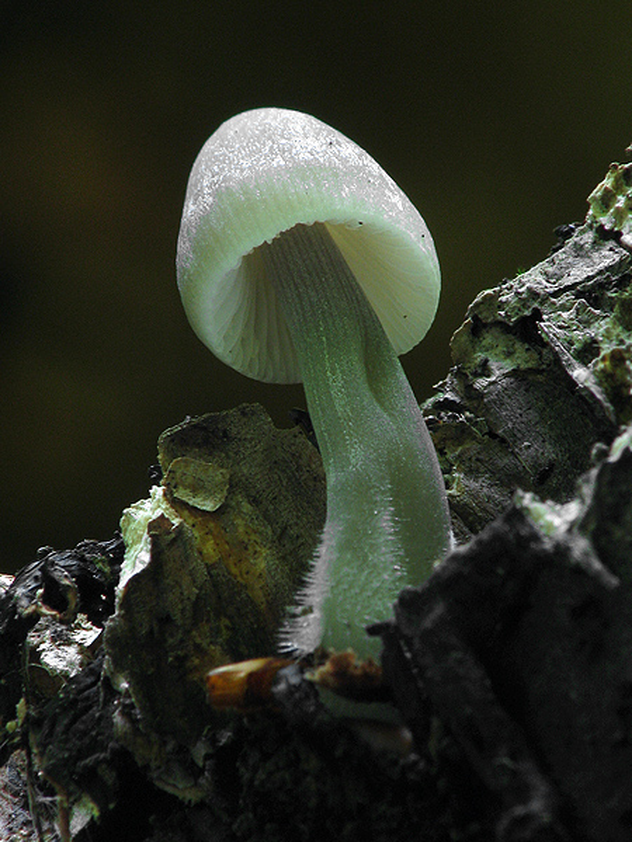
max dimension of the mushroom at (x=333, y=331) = 4 cm
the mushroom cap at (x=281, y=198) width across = 2 cm
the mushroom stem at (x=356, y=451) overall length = 3 cm
